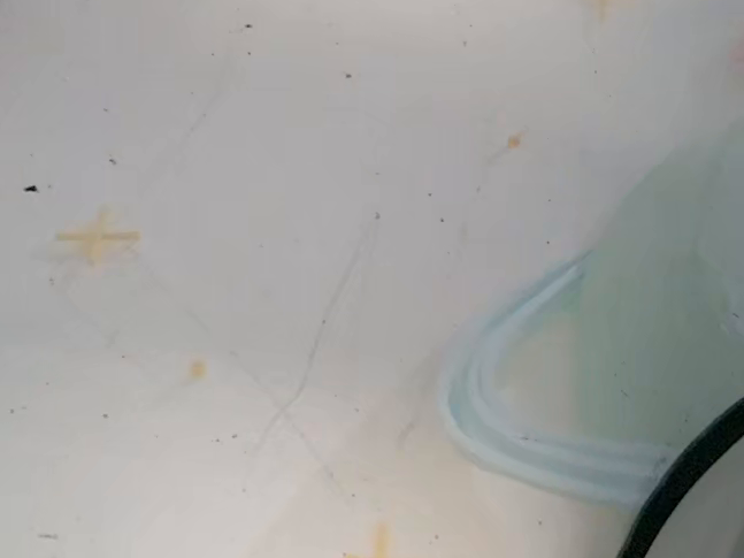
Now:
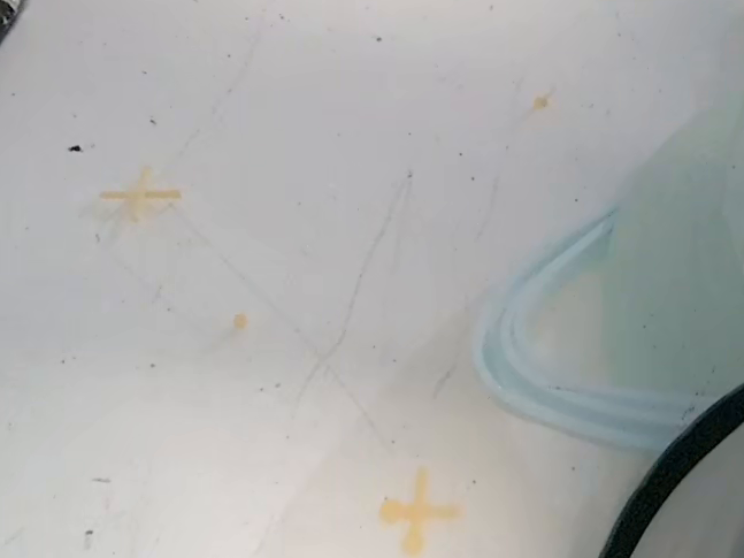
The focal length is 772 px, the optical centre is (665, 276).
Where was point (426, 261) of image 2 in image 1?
[391, 306]
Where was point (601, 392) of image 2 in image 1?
[570, 443]
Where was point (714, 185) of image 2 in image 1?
[690, 227]
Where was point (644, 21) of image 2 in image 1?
[621, 57]
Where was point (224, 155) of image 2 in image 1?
[185, 196]
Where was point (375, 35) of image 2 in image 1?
[344, 71]
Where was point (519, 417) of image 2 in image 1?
[484, 469]
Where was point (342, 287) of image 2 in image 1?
[303, 333]
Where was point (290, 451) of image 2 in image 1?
[245, 505]
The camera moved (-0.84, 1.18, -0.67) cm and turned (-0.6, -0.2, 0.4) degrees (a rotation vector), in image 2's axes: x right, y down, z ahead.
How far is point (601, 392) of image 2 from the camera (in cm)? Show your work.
In image 1: (570, 443)
Lens distortion: small, but non-square pixels can throw off triangulation
Estimated depth ≈ 26.1 cm
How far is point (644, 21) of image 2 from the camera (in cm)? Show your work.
In image 1: (621, 57)
Lens distortion: small, but non-square pixels can throw off triangulation
Estimated depth ≈ 30.9 cm
